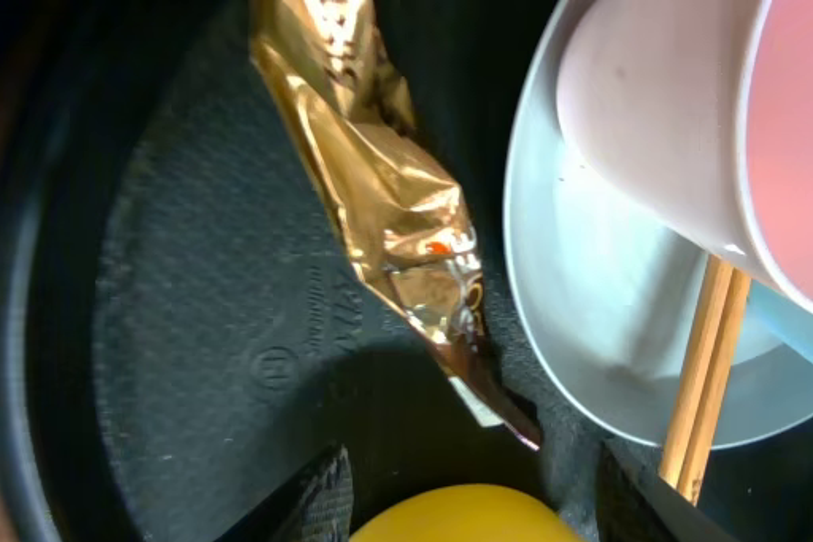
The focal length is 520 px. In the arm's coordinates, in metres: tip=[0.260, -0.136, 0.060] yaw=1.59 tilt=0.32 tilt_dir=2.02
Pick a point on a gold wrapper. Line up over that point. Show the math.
Gold wrapper: pixel (389, 193)
Spot straight below the gripper: (408, 327)
Gap right in the image ≈ -0.007 m
Gap up in the image ≈ 0.045 m
Image right, in the arm's axes = (cos(yaw), sin(yaw)) = (cos(1.59), sin(1.59)) = (-0.019, 1.000)
Image up, in the arm's axes = (-sin(yaw), cos(yaw)) = (-1.000, -0.019)
Move = gap right * image right + gap up * image up = -0.007 * (-0.019, 1.000) + 0.045 * (-1.000, -0.019) = (-0.045, -0.008) m
New position = tip + move = (0.260, -0.136) + (-0.045, -0.008) = (0.215, -0.144) m
Length of the move = sqrt((-0.045)^2 + (-0.008)^2) = 0.046 m
Lined up before the move (within 0.02 m)? 0.046 >= 0.02, so no
